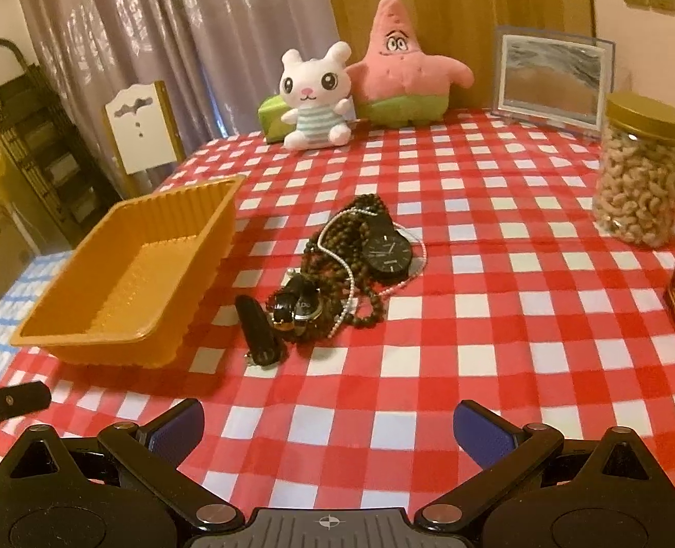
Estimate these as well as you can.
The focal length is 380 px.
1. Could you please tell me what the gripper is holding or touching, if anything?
The gripper's jaws are open and it isn't holding anything.
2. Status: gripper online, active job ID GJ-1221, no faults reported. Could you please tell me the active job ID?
It's GJ-1221.
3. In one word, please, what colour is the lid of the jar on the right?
Gold
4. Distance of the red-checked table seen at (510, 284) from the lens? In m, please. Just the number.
0.310
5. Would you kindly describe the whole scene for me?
A table with a checked cloth holds an empty plastic tray, a pile of beads and watches, and a lidded jar filled with small pale pieces. Two plush toys and a framed picture stand towards the back, with curtains behind them. The open jaws of a gripper are visible at the bottom of the view.
